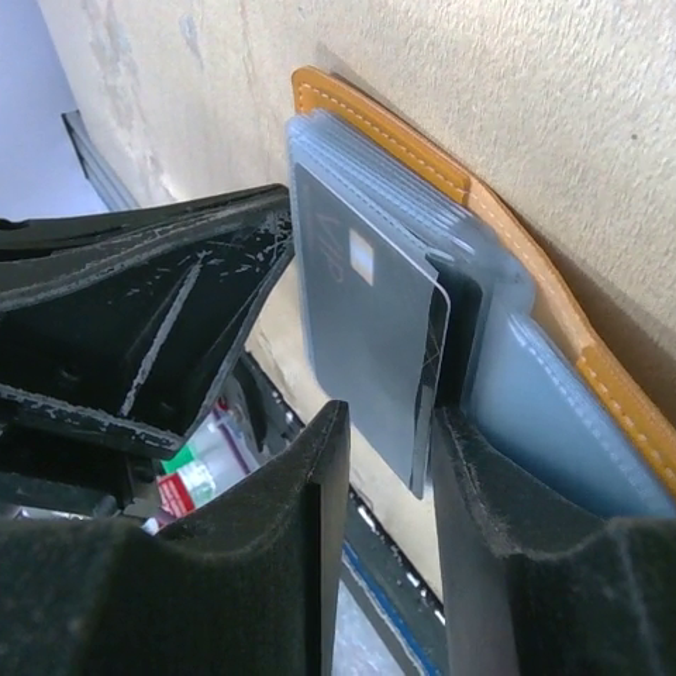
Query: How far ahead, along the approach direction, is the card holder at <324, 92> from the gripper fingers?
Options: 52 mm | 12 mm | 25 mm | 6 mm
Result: 52 mm
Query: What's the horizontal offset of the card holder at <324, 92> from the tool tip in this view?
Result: 15 mm to the left
